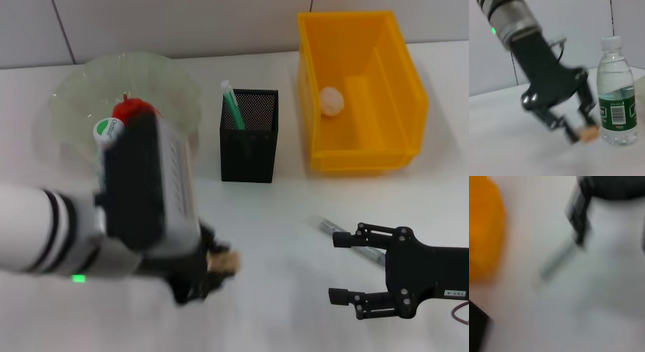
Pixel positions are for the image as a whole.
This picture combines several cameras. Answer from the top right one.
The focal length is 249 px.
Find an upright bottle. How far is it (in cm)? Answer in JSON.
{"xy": [617, 93], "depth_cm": 39.3}
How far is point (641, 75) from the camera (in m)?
0.793
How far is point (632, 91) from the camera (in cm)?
40.1
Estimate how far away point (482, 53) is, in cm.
84.1
